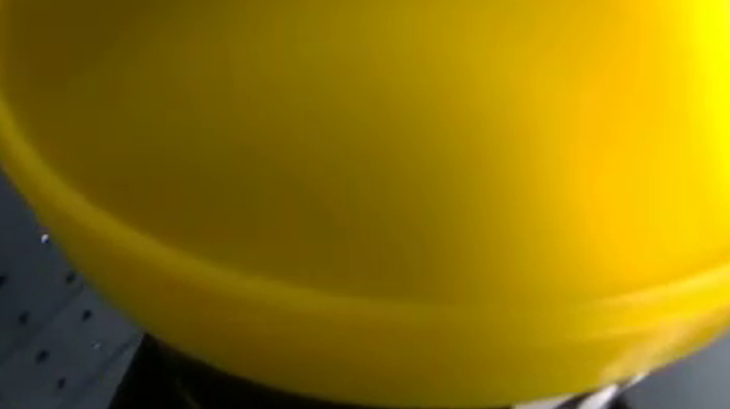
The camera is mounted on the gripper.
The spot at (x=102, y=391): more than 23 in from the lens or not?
No
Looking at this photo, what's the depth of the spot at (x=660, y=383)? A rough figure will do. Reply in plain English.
From where the picture was taken, the spot at (x=660, y=383) is about 12 in away.
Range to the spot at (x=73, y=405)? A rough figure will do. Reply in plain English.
The distance from the camera to the spot at (x=73, y=405) is 11 in.
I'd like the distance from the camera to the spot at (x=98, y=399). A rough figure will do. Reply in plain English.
Measured from the camera, the spot at (x=98, y=399) is 11 in away.
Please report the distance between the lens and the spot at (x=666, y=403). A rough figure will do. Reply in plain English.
Relative to the camera, the spot at (x=666, y=403) sits at a depth of 11 in.
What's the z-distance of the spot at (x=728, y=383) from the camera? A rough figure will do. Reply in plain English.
From the viewpoint of this photo, the spot at (x=728, y=383) is 12 in away.
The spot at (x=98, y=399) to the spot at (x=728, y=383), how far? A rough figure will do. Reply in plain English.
From the spot at (x=98, y=399) to the spot at (x=728, y=383) it is 11 in.
